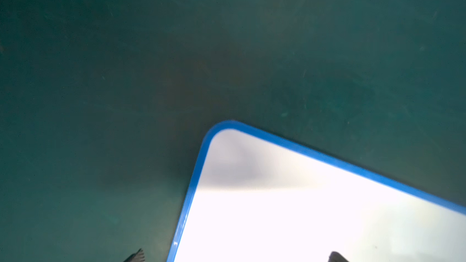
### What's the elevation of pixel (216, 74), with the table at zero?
0.000 metres

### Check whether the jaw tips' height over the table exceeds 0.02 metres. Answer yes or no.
yes

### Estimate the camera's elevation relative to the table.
0.138 metres

